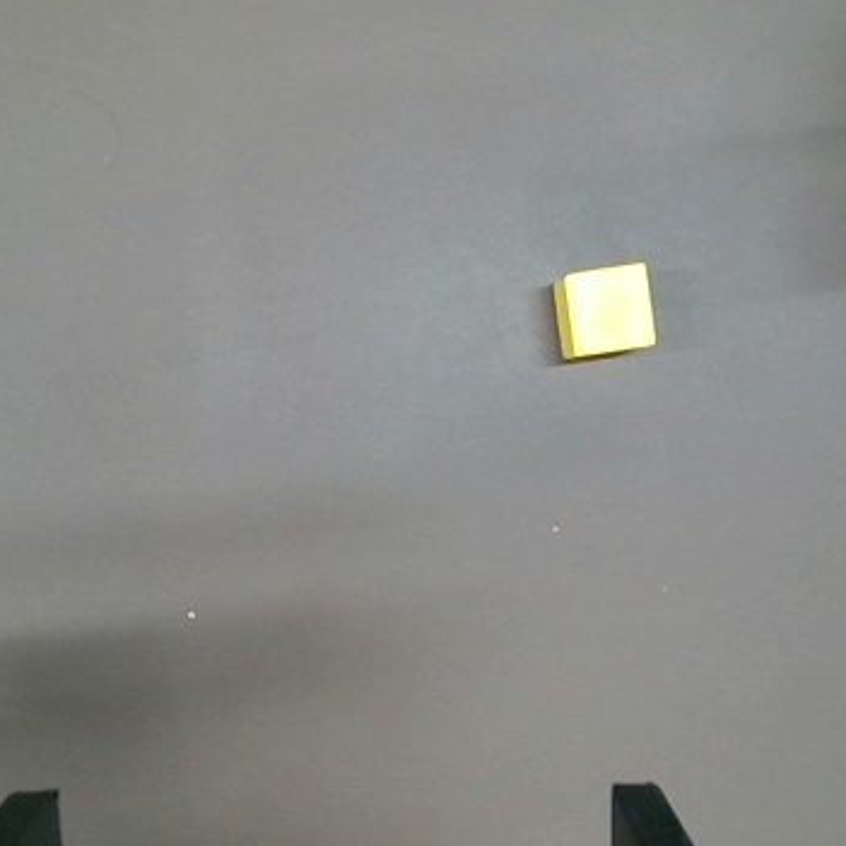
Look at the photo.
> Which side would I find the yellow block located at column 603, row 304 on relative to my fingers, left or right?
right
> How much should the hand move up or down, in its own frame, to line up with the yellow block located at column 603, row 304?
up: 4.3 in
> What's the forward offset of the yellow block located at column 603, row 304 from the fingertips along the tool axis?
~15.8 in
